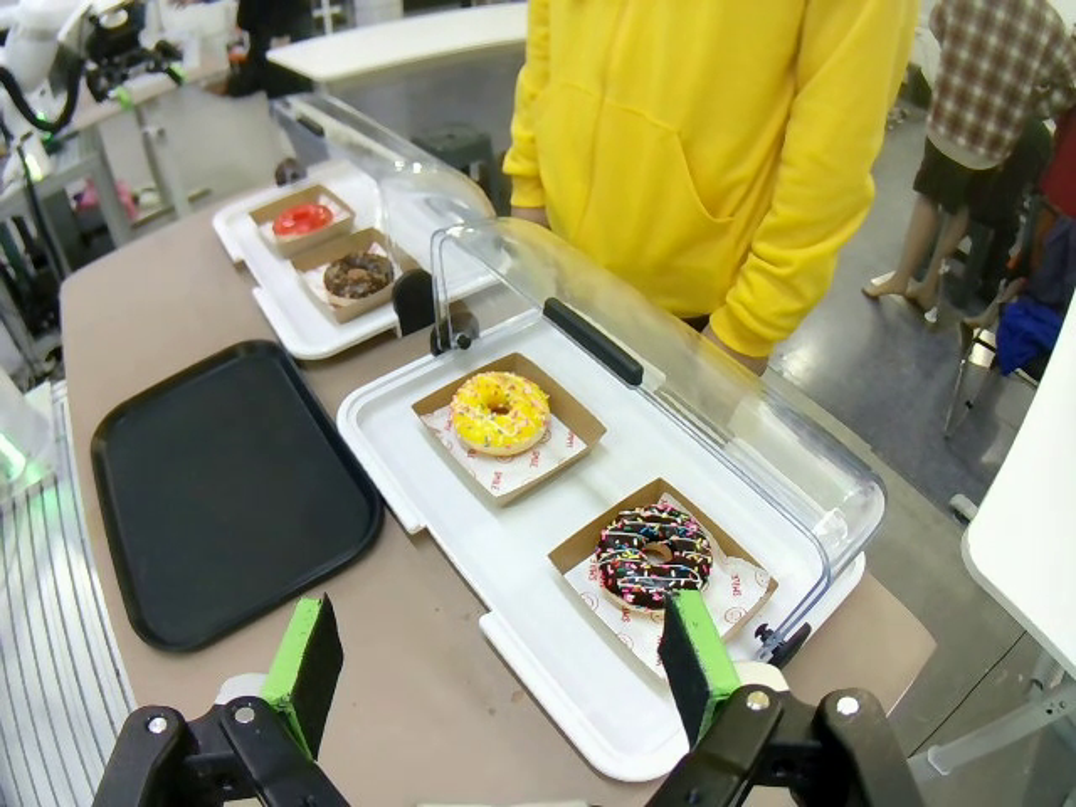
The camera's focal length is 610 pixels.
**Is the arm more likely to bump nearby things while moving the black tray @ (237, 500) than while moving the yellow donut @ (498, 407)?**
Yes

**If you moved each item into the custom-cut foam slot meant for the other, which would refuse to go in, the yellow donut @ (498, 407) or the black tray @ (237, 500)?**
The black tray

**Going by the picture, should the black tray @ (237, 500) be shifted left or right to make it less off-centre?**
Right

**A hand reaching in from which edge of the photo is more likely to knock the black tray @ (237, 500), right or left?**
Left

